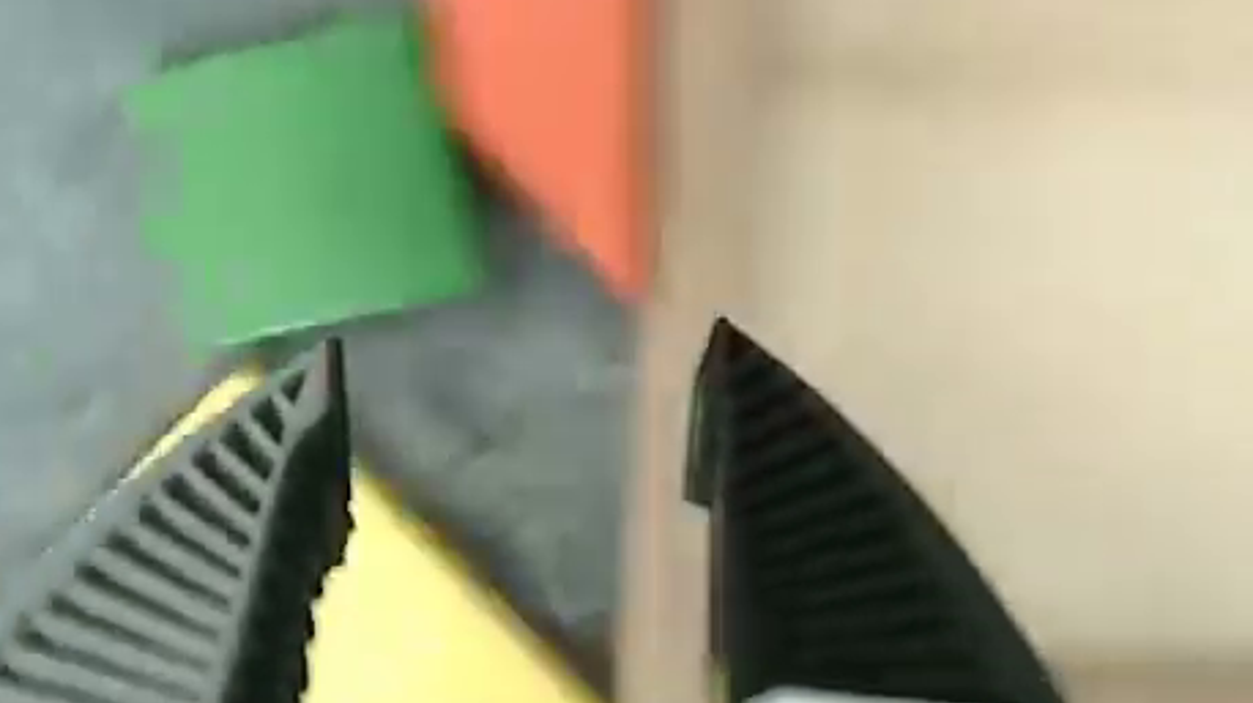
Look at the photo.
The breadth of the green square is about 4.1 cm.
The segment joining the green square at <310, 203> and the square wooden tray at <1010, 105> has a length of 9.1 cm.
